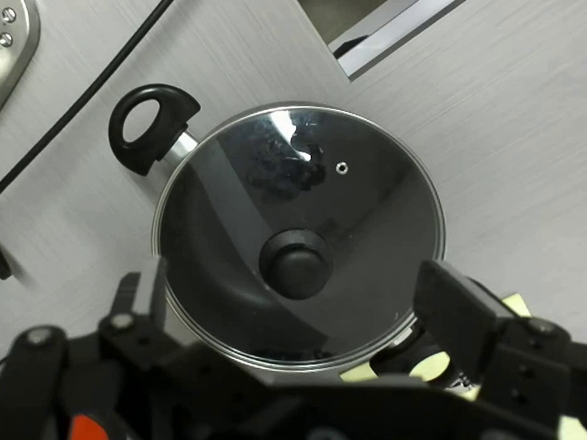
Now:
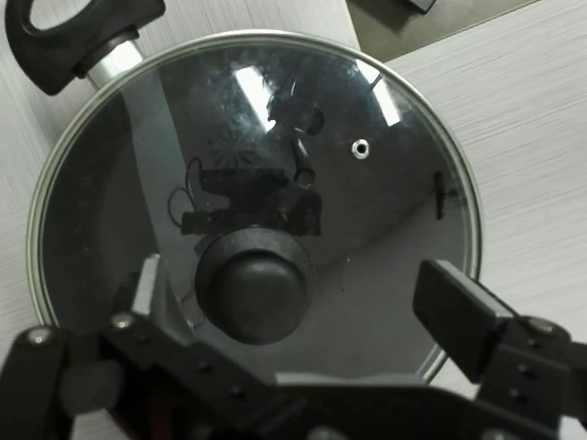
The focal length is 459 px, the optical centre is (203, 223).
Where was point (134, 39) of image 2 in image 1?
[186, 129]
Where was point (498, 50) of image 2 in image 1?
[447, 43]
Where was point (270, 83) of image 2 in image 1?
[277, 140]
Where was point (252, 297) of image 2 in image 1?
[293, 274]
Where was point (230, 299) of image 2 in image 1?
[281, 278]
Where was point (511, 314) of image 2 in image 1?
on the gripper
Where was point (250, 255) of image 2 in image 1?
[287, 249]
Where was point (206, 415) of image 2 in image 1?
on the gripper
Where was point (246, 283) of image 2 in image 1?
[288, 266]
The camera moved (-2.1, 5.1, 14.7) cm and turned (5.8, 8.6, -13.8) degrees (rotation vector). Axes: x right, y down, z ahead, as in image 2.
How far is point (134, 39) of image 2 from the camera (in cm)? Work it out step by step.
In image 1: (186, 129)
Lens distortion: small
Corrected for the turn = (186, 129) rotated by (-5.8, -8.6, 13.8) degrees = (135, 166)
Shift in y = 166 - 39 = 127 px
Pixels from centre = 166 - 223 = -57 px
Depth = (focal length * move down - pixels from centre * move ahead) / shift = (459 * 5.1 - (-57) * 14.7) / 127 = (2340.9 - (-837.9)) / 127 = 3178.8 / 127 = 25.0 cm
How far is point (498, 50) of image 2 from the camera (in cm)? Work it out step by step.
In image 1: (447, 43)
Lens distortion: small
Corrected for the turn = (447, 43) rotated by (-5.8, -8.6, 13.8) degrees = (386, 153)
Shift in x = 386 - 498 = -112 px
Pixels from centre = 386 - 203 = 183 px
Depth = (focal length * move right - pixels from centre * move ahead) / shift = (459 * (-2.1) - 183 * 14.7) / (-112) = (-963.9 - 2690.1) / (-112) = -3654 / (-112) = 32.6 cm
